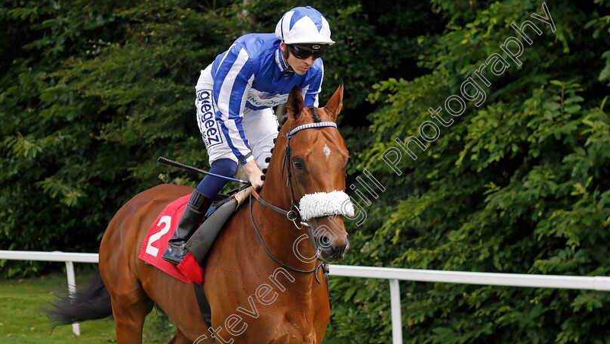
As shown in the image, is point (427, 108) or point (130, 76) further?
point (130, 76)

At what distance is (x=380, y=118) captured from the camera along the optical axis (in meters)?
13.4

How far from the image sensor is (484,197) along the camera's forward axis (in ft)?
41.4

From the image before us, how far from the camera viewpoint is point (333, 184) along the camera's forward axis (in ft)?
16.7

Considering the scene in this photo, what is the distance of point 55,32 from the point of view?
21.7 metres

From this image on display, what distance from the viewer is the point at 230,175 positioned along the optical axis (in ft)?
22.6

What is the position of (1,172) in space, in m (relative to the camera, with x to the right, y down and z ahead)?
(-5.28, 0.00, 22.02)

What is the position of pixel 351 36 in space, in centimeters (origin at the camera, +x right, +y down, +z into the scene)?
(59, -170, 1582)

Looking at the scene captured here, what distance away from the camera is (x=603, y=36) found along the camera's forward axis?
36.1 ft

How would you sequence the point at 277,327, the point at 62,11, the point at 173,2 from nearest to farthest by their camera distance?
the point at 277,327 → the point at 173,2 → the point at 62,11

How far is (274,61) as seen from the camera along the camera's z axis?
6539 mm

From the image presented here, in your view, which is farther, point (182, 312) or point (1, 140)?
point (1, 140)

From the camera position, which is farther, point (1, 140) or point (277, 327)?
point (1, 140)

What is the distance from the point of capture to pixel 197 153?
1648 cm

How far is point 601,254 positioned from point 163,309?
4028mm

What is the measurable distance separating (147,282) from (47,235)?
610 inches

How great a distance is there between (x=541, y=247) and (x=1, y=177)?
1288 cm

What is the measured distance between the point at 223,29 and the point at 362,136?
252 centimetres

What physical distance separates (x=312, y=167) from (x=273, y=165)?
80 cm

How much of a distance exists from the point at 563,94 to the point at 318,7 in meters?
5.93

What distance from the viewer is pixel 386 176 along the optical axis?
1495 cm

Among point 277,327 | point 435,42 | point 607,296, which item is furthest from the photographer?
point 435,42

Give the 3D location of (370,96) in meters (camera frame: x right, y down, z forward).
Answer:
(0.72, -0.82, 13.80)
